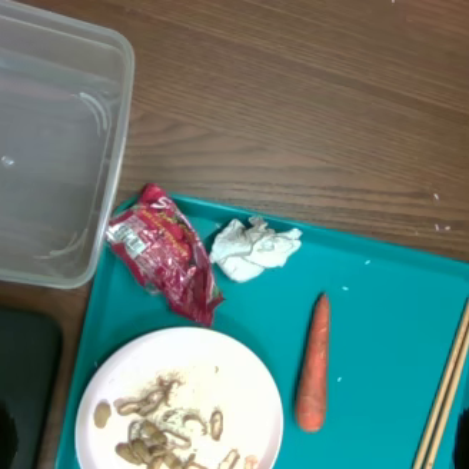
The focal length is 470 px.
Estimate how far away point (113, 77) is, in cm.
41.0
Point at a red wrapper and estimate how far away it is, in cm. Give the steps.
Pixel: (153, 240)
Edges: (129, 208), (212, 314)
Apparent size = √((212 − 129)² + (314 − 208)²) = 135 px
Physical size ≈ 11.9 cm
Distance from the camera = focal length × physical size / apparent size = 470 × 11.9 / 135 = 41.4 cm
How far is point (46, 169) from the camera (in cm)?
41.0
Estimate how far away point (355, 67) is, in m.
0.47
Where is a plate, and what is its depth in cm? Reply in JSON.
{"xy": [192, 355], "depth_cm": 42.8}
